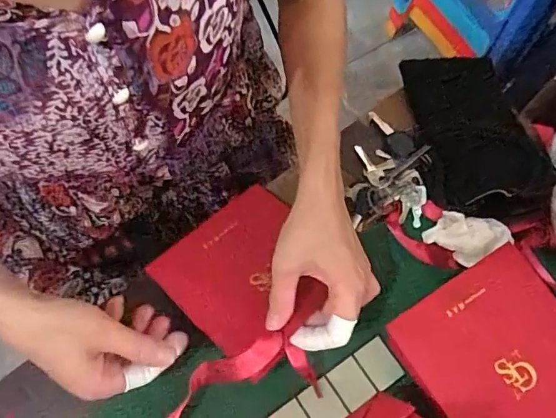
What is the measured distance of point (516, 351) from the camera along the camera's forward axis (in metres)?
0.388

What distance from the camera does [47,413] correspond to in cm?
38.8

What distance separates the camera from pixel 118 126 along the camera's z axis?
332mm

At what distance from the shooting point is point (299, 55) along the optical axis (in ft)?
1.385

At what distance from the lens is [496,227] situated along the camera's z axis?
0.438 meters

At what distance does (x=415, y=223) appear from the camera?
47.0 cm

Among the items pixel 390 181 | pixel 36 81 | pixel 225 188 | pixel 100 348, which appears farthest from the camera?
pixel 225 188

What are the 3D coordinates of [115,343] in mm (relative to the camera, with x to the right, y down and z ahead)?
(-121, 100, 349)

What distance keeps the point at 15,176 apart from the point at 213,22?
19.0 centimetres

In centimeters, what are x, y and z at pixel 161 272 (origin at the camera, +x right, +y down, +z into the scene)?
(-10.2, 5.6, 41.2)

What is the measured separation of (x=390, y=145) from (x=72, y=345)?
0.358 metres

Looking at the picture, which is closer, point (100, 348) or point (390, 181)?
point (100, 348)

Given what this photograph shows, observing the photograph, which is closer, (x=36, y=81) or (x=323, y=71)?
(x=36, y=81)

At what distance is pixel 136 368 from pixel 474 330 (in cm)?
27.9

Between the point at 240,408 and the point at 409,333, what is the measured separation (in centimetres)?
15.8

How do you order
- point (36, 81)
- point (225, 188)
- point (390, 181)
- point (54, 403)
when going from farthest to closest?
point (225, 188) → point (390, 181) → point (54, 403) → point (36, 81)

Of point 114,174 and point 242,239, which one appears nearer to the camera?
point 114,174

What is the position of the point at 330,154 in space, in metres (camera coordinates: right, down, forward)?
(0.043, -0.044, 0.385)

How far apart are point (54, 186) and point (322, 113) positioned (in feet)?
0.737

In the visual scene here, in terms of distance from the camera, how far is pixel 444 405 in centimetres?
37.5

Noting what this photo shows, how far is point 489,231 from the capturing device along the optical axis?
0.434 m

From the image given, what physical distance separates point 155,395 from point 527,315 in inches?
12.64

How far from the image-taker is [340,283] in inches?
13.92
